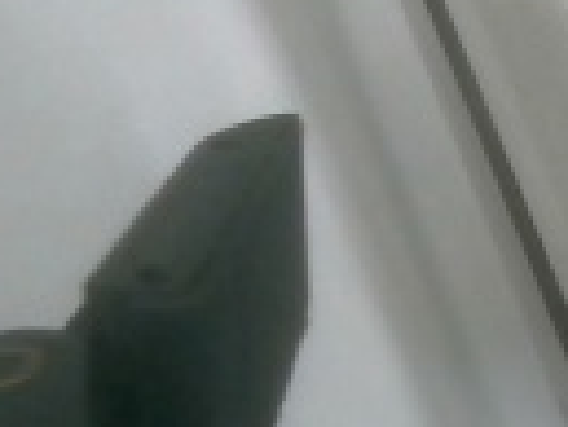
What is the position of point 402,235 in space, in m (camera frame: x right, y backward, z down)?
(0.022, -0.171, 0.004)

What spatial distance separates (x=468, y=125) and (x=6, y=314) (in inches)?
3.36

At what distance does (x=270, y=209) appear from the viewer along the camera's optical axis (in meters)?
0.09

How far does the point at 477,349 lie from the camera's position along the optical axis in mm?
168

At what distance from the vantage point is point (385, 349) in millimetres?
169

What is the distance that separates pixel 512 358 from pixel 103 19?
0.10 metres

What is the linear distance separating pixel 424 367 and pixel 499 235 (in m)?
0.03

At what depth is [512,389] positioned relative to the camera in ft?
0.55

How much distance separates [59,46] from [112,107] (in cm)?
1.5

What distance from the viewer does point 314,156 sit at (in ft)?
0.57

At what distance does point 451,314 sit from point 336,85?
1.82 inches

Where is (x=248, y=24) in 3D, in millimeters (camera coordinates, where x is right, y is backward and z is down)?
(-6, -178, -35)

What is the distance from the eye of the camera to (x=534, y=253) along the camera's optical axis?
0.17 metres

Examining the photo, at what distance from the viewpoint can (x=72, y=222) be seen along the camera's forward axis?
0.17 meters

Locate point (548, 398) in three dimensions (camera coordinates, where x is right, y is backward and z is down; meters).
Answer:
(0.046, -0.166, 0.033)

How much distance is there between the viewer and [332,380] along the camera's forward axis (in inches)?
6.62

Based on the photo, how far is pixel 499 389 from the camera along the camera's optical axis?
0.547 ft
